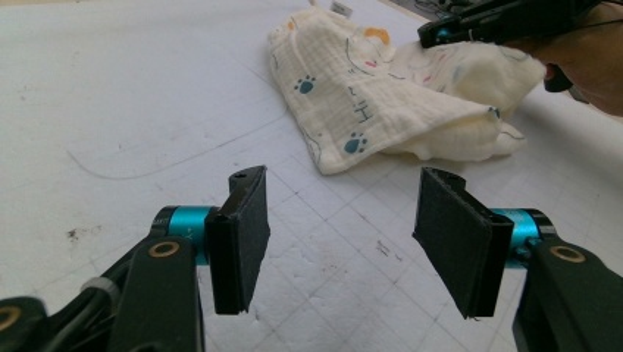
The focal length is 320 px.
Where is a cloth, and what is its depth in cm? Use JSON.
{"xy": [360, 85], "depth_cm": 21.9}
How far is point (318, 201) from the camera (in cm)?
18.5
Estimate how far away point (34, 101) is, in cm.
19.2
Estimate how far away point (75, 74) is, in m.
0.22
